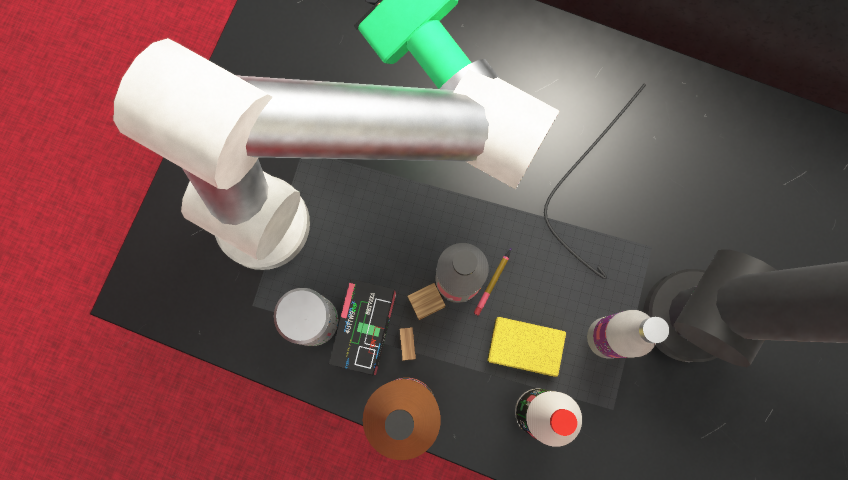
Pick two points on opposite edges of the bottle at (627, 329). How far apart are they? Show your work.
Real size ≈ 5.8 cm
Edges: (627, 311), (629, 357)
Size in pixels = √((629 − 627)² + (357 − 311)²) = 46 px
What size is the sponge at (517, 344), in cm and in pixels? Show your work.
Real size ≈ 10.2 cm
Edges: (491, 339), (561, 354)
Size in pixels = √((561 − 491)² + (354 − 339)²) = 72 px
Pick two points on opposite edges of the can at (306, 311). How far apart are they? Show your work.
Real size ≈ 7.5 cm
Edges: (306, 288), (306, 345)
Size in pixels = 345 − 288 = 57 px
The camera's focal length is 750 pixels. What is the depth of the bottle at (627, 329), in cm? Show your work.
Distance from the camera = focal length × real size ÷ size in pixels = 750 × 5.8 ÷ 46 = 94.6 cm
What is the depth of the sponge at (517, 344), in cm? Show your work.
Distance from the camera = focal length × real size ÷ size in pixels = 750 × 10.2 ÷ 72 = 106.2 cm
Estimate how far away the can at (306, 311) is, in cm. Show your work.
Distance from the camera = focal length × real size ÷ size in pixels = 750 × 7.5 ÷ 57 = 98.7 cm
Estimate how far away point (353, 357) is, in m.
1.013
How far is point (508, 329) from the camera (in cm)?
106.9
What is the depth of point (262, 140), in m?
0.729
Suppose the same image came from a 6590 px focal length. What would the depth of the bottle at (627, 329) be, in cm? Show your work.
Distance from the camera = focal length × real size ÷ size in pixels = 6590 × 5.8 ÷ 46 = 830.9 cm
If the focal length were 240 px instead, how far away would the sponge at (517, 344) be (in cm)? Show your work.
Distance from the camera = focal length × real size ÷ size in pixels = 240 × 10.2 ÷ 72 = 34.0 cm
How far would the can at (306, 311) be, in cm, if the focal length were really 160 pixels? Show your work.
Distance from the camera = focal length × real size ÷ size in pixels = 160 × 7.5 ÷ 57 = 21.1 cm
